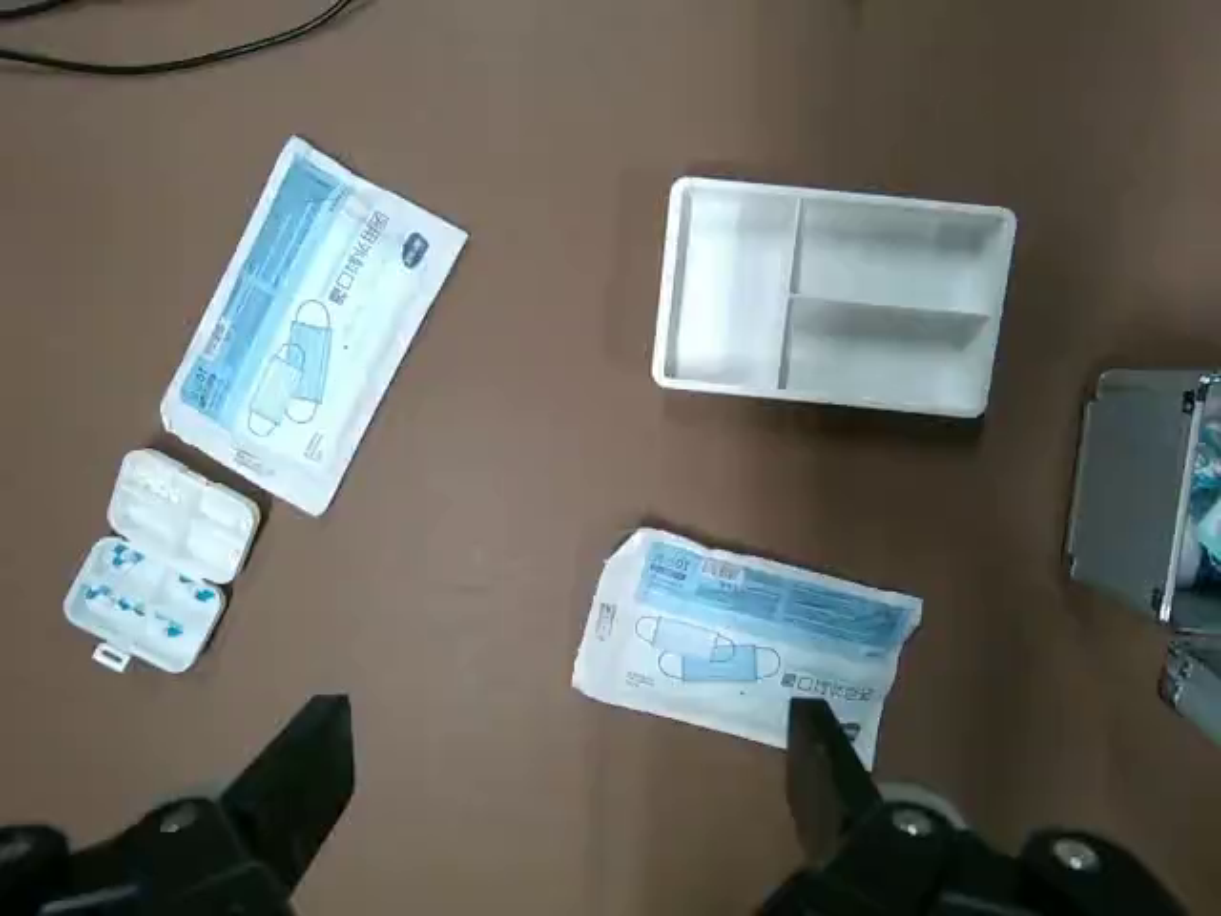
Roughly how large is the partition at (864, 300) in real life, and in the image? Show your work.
True size ~ 23.8 cm
Edge pixels: (661, 280), (999, 314)
Apparent size = sqrt((999 - 661)**2 + (314 - 280)**2) = 340 px
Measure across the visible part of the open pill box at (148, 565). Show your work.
True size ~ 11.2 cm
Edge pixels: (96, 544), (225, 597)
Apparent size = sqrt((225 - 96)**2 + (597 - 544)**2) = 139 px
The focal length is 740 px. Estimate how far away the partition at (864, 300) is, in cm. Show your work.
Depth = focal length * true size / apparent size = 740 * 23.8 / 340 = 51.8 cm
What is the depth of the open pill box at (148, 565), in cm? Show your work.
Depth = focal length * true size / apparent size = 740 * 11.2 / 139 = 59.6 cm
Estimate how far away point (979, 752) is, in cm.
58.1
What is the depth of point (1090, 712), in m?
0.57
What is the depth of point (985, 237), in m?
0.52
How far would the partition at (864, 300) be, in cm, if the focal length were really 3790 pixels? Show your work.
Depth = focal length * true size / apparent size = 3790 * 23.8 / 340 = 265.3 cm
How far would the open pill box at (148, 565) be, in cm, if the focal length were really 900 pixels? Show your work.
Depth = focal length * true size / apparent size = 900 * 11.2 / 139 = 72.5 cm
